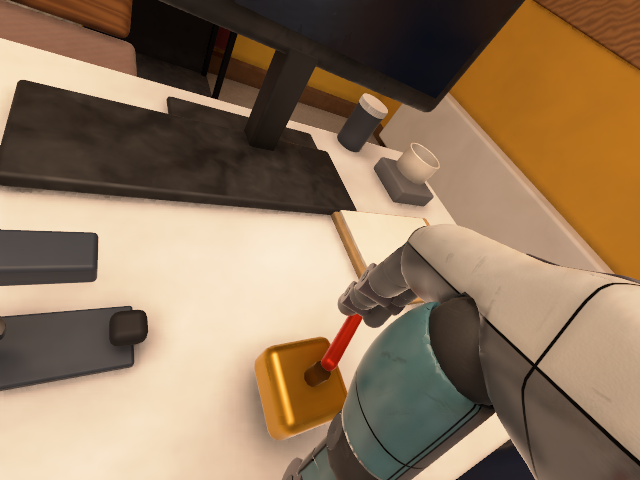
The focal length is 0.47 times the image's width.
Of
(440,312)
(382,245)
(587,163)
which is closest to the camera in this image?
(440,312)

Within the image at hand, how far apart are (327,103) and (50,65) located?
2.364m

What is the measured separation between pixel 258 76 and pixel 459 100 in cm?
143.1

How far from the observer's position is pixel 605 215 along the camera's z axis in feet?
5.058

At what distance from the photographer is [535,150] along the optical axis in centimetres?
179.7

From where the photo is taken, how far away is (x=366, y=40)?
0.458 meters

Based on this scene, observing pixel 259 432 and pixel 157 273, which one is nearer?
pixel 259 432

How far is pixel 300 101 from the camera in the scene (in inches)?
98.78

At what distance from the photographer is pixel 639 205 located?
1.446 m

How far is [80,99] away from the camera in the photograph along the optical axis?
427 millimetres

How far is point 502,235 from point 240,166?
5.645 ft

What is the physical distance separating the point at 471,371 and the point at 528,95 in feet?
7.522

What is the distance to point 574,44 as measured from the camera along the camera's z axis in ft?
5.447

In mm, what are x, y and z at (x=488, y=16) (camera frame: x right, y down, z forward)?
(266, -352, 492)

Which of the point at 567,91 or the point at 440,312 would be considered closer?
the point at 440,312

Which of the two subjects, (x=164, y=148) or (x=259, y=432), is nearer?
(x=259, y=432)

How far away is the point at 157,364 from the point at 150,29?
2.038 metres

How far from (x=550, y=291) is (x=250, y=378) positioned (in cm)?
32.4

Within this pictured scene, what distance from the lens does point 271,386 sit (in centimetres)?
28.2

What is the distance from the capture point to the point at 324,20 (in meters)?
0.417

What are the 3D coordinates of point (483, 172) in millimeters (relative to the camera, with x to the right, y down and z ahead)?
(979, -404, 1867)

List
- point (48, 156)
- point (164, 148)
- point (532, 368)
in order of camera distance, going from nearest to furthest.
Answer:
1. point (532, 368)
2. point (48, 156)
3. point (164, 148)

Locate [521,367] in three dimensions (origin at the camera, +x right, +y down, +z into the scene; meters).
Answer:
(0.044, 0.028, 0.068)
